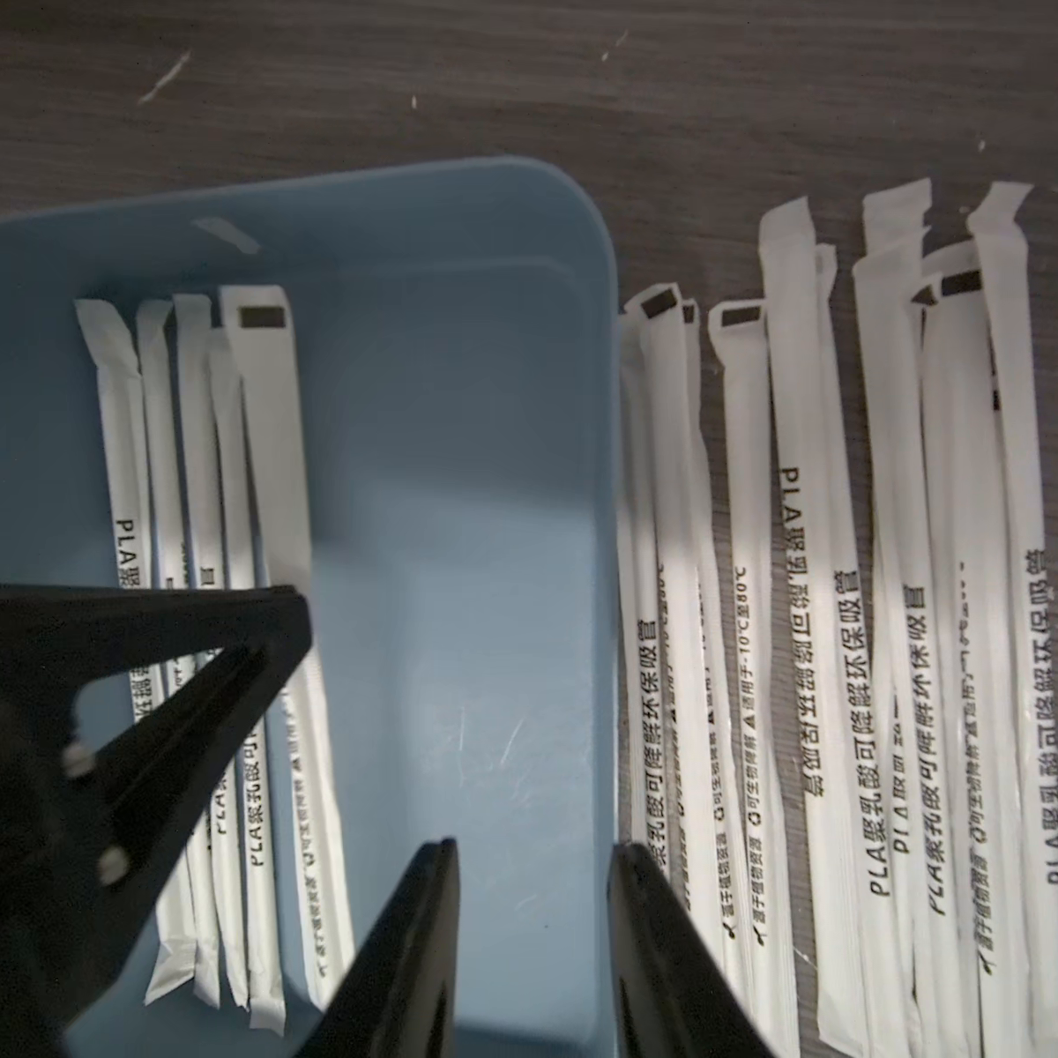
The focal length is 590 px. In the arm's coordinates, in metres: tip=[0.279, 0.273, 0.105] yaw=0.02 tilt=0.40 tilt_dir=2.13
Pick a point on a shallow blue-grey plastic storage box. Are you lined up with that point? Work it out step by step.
Shallow blue-grey plastic storage box: at (443, 270)
Going straight down, the gripper lands at: (614, 680)
Error right in the image ≈ -0.053 m
Error up in the image ≈ 0.111 m
Image right, in the arm's axes = (cos(yaw), sin(yaw)) = (cos(0.02), sin(0.02)) = (1.000, 0.020)
Image up, in the arm's axes = (-sin(yaw), cos(yaw)) = (-0.020, 1.000)
Move = error right * image right + error up * image up = -0.053 * (1.000, 0.020) + 0.111 * (-0.020, 1.000) = (-0.055, 0.110) m
Target = tip + move = (0.279, 0.273) + (-0.055, 0.110) = (0.224, 0.383) m
Distance to move = sqrt((-0.055)^2 + 0.110^2) = 0.123 m
Lined up (within 0.02 m)? 0.123 >= 0.02, so no
